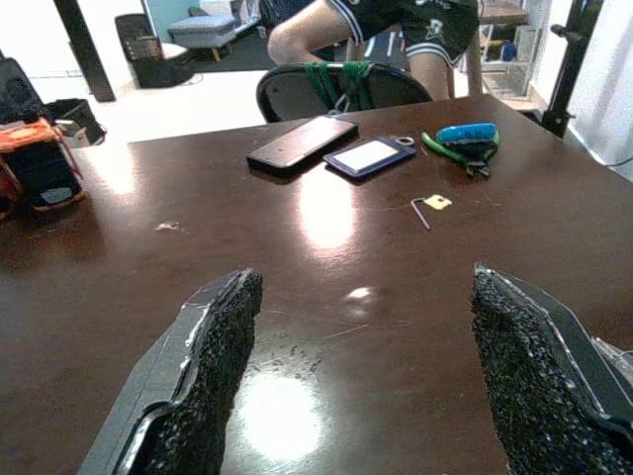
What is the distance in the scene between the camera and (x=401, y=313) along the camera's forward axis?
313mm

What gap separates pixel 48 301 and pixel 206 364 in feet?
1.191

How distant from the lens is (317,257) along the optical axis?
37.7 centimetres

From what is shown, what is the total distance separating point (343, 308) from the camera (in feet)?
1.055

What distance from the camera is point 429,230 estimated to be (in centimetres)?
39.7

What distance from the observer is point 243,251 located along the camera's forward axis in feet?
1.293

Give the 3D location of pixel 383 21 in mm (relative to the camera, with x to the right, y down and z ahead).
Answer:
(184, -624, 1182)

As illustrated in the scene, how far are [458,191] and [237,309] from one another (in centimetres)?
40.0

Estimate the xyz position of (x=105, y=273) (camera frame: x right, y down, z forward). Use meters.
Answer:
(-0.207, 0.039, 0.385)

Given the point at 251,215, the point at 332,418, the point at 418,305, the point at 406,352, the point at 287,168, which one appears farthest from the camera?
the point at 287,168

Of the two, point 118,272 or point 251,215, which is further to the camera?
point 251,215

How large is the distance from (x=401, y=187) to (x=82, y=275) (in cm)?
34.7

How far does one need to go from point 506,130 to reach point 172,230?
469mm

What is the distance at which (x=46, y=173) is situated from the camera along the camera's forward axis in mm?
473

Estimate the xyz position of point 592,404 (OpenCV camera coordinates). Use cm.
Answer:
(4.3, 2.7, 6.3)

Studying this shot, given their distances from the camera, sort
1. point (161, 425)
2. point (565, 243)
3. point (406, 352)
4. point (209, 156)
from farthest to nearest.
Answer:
point (209, 156)
point (565, 243)
point (406, 352)
point (161, 425)

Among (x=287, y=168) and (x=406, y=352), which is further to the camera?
(x=287, y=168)

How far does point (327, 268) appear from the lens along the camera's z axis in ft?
1.192

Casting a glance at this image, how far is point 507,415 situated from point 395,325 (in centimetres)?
22.1

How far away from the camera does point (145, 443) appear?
0.198 ft

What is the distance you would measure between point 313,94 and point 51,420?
0.764m

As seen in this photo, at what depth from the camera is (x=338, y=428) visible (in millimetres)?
241
